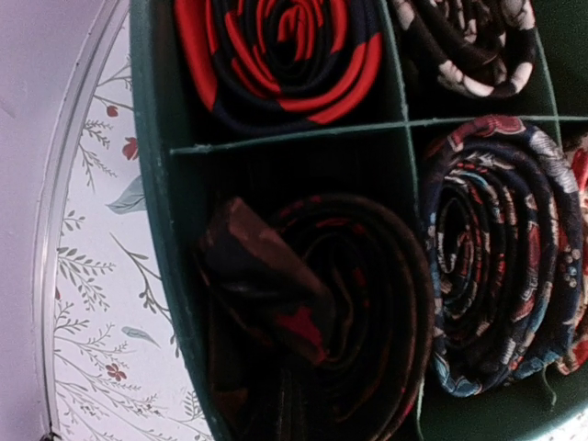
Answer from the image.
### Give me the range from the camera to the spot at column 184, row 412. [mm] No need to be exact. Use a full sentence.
The distance from the camera to the spot at column 184, row 412 is 165 millimetres.

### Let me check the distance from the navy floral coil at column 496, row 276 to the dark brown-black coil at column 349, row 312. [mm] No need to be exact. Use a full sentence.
The real-world distance between the navy floral coil at column 496, row 276 and the dark brown-black coil at column 349, row 312 is approximately 62 millimetres.

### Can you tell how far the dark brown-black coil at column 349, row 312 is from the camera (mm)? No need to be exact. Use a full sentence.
The depth of the dark brown-black coil at column 349, row 312 is 93 millimetres.

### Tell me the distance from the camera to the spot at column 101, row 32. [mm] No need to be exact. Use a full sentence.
The spot at column 101, row 32 is at a depth of 169 millimetres.

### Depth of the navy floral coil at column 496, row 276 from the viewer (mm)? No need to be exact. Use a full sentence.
The navy floral coil at column 496, row 276 is at a depth of 102 millimetres.

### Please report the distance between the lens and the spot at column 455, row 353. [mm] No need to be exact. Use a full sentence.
The distance between the lens and the spot at column 455, row 353 is 101 millimetres.

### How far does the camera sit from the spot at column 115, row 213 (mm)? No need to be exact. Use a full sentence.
Along the camera's viewing axis, the spot at column 115, row 213 is 148 millimetres out.

